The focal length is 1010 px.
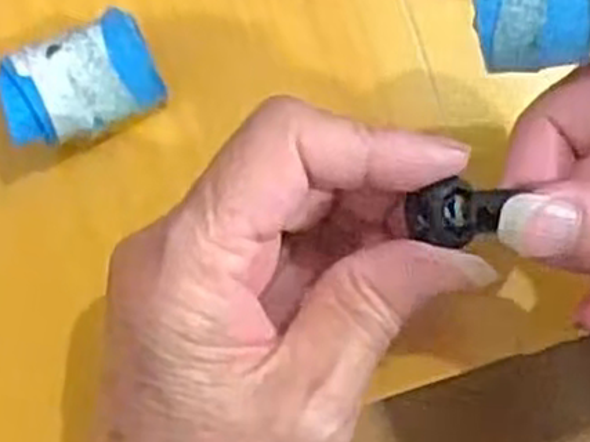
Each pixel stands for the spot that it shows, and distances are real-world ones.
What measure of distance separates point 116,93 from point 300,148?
0.075 meters

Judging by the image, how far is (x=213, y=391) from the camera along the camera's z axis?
213 millimetres

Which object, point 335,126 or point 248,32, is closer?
point 335,126

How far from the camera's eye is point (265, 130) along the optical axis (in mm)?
212

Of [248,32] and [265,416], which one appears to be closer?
[265,416]

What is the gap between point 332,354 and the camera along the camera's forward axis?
22.3cm

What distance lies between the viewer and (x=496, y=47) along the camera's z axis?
0.690ft

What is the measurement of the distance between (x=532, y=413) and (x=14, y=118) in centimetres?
57.1

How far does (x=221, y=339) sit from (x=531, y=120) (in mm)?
83

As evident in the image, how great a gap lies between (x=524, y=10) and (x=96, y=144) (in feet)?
0.417

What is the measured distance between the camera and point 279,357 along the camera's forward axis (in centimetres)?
22.3

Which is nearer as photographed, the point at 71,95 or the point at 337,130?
the point at 337,130

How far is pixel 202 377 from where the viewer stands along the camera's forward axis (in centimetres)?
21.2

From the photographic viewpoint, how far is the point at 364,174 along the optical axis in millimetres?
218

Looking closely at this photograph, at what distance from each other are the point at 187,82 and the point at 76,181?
0.041 metres

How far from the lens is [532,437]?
0.750m

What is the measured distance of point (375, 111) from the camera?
282mm

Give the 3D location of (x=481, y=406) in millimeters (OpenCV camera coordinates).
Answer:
(138, 137, 745)

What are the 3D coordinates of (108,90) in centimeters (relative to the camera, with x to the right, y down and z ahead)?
(-4.8, -3.4, 26.8)

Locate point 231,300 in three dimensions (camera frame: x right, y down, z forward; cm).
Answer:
(-1.3, 1.6, 21.3)

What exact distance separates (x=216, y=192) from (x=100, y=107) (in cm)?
7.2
